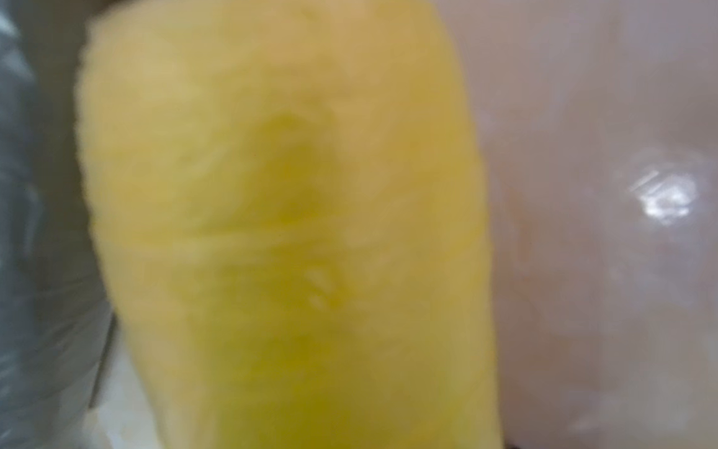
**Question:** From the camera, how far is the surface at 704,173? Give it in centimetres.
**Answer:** 6.8 cm

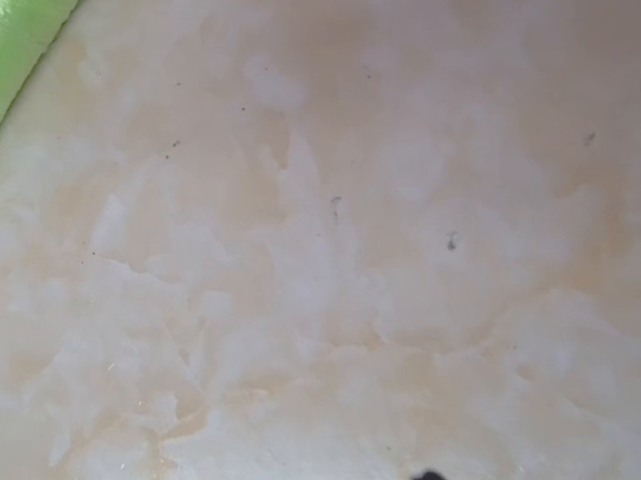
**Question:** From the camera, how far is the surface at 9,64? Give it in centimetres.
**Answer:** 21.1 cm

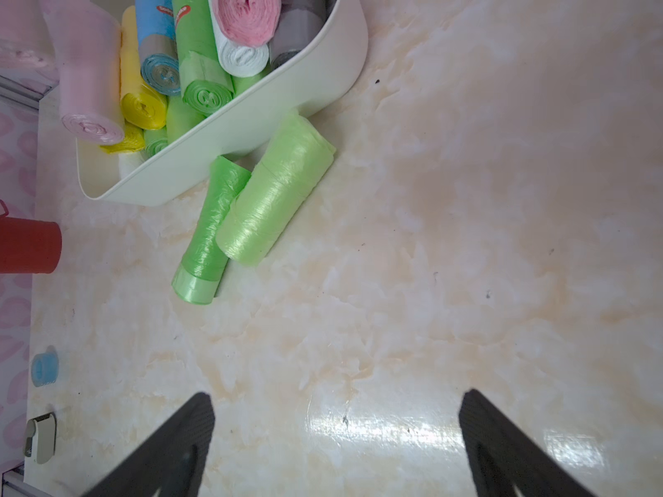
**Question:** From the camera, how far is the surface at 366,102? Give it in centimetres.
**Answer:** 26.2 cm

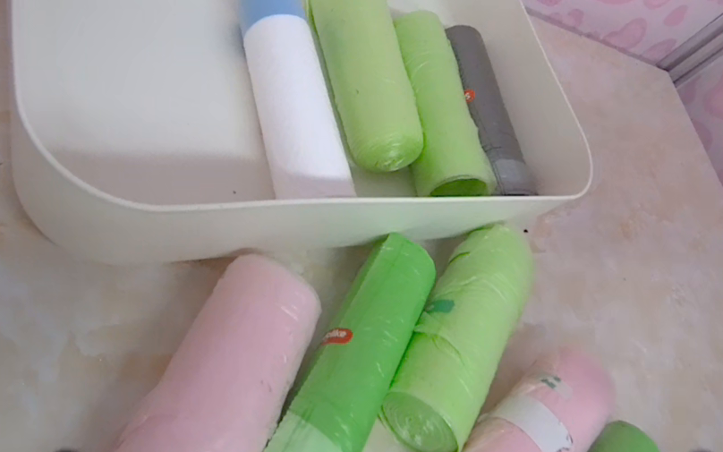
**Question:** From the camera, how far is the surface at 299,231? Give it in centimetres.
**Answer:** 30.5 cm

